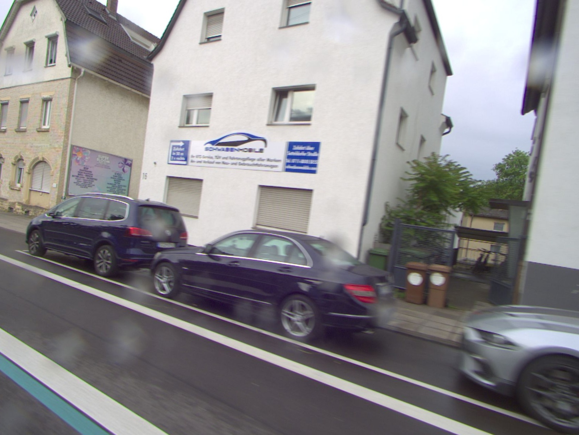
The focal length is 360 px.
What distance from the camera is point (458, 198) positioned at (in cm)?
1238

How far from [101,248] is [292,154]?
582 centimetres

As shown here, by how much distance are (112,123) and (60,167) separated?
148 inches

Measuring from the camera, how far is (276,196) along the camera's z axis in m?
11.1

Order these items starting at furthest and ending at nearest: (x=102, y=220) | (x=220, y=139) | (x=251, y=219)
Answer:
(x=220, y=139) → (x=251, y=219) → (x=102, y=220)

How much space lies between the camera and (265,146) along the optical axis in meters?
11.3

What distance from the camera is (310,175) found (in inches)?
411

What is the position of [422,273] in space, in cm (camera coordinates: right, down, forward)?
(303, 124, 836)

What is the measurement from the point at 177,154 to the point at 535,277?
11.4 m

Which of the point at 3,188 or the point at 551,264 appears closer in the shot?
the point at 551,264

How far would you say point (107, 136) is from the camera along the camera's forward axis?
65.0 ft

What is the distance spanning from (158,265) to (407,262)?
6507 mm

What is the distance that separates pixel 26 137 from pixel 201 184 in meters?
14.4

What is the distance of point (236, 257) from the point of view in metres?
5.62

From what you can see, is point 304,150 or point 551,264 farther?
point 304,150

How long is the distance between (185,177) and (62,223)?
5.30 metres

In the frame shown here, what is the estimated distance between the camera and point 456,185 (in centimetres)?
1376

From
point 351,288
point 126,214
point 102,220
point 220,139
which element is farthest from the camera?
point 220,139

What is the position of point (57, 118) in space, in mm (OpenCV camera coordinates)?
(-12247, -5001, 18271)

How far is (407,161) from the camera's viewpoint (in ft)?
42.0

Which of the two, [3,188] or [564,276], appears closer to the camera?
[564,276]

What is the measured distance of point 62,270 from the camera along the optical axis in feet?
24.5

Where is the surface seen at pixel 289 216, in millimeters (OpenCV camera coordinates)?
(-6, -18, 10825)
